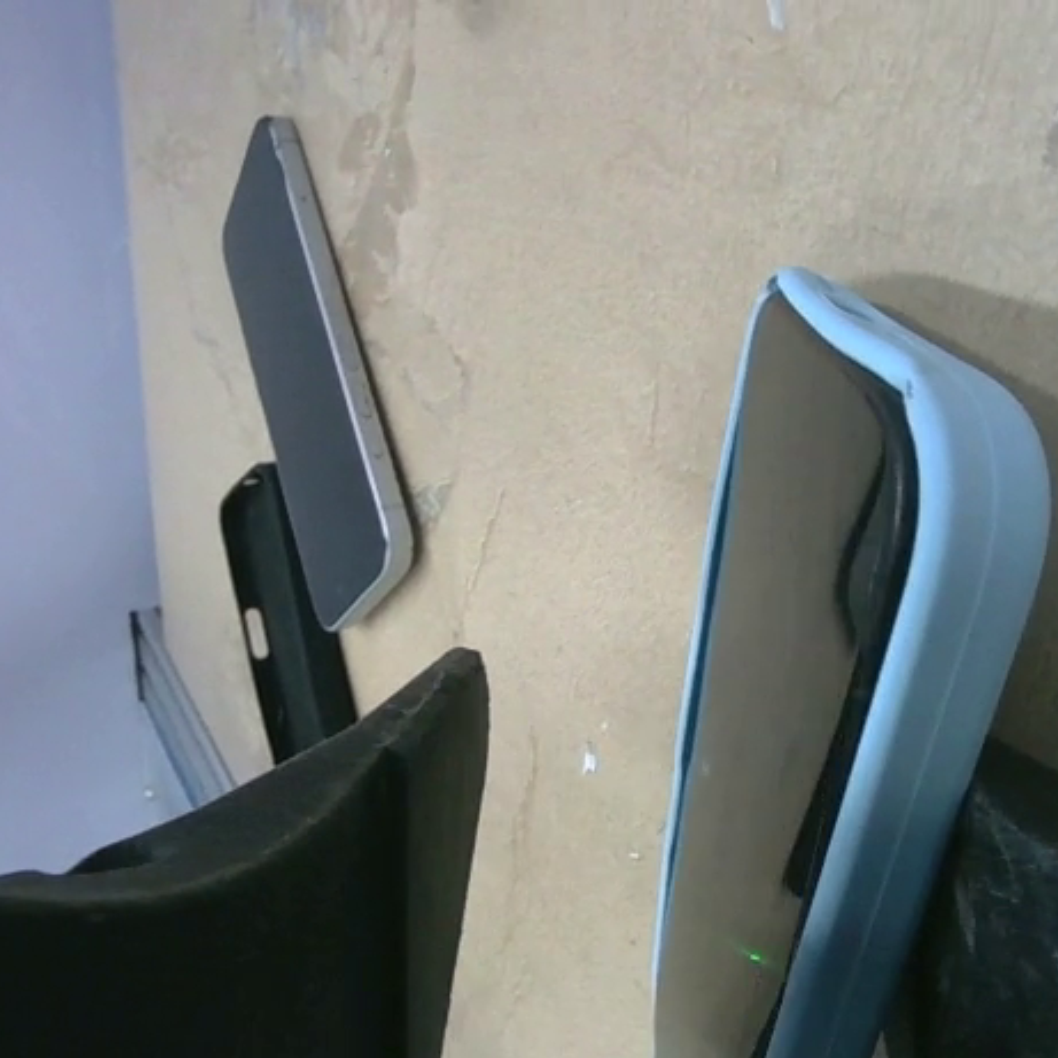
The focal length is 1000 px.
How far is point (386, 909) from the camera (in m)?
0.098
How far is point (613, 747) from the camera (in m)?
0.212
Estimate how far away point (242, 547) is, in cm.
39.0
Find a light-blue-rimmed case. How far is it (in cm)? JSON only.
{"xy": [976, 446], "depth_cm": 8.1}
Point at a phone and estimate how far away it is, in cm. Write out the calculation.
Position in the image: (288, 288)
Edges: (250, 135), (372, 606)
Size in pixels = sqrt((372 - 250)^2 + (606 - 135)^2) = 487 px
Actual size: about 14.8 cm
Distance = focal length * actual size / size in pixels = 1000 * 14.8 / 487 = 30.4 cm
